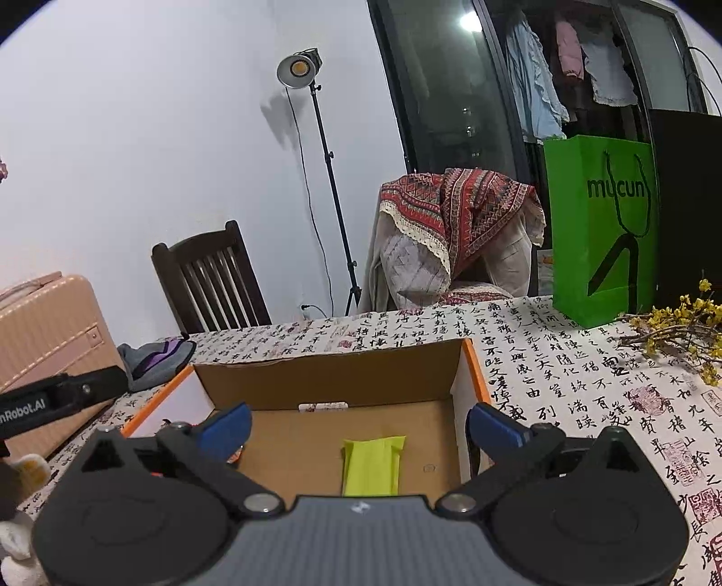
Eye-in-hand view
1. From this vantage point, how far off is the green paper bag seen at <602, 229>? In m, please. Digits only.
0.350
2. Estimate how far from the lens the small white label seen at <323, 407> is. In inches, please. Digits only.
14.5
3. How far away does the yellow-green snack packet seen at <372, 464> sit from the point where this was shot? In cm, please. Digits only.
24.6
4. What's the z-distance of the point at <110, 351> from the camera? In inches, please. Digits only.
17.9
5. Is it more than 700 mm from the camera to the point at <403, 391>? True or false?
False.
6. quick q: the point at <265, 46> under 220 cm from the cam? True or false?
True.
